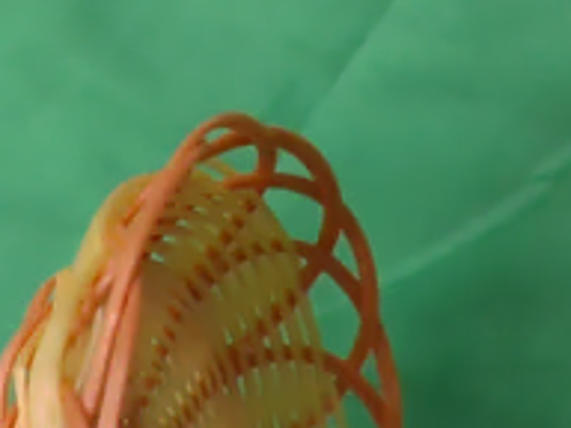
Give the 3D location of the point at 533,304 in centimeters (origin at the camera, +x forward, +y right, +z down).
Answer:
(36.6, 6.4, 2.4)

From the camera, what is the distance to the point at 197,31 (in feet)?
1.200

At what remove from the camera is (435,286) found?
14.44 inches

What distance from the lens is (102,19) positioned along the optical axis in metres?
0.366

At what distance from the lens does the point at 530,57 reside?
364 millimetres

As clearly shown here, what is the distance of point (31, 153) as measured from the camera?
0.368 metres

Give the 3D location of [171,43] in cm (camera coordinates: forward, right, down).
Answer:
(36.6, -3.1, -4.6)

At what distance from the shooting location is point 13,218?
1.211 feet

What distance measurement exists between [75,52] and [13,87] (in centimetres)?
2.0

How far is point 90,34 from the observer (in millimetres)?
367

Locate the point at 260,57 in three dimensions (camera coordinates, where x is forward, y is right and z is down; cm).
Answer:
(36.5, -0.7, -4.2)

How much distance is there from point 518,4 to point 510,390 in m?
0.101

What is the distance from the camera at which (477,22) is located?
1.193 feet

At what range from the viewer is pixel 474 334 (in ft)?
1.204
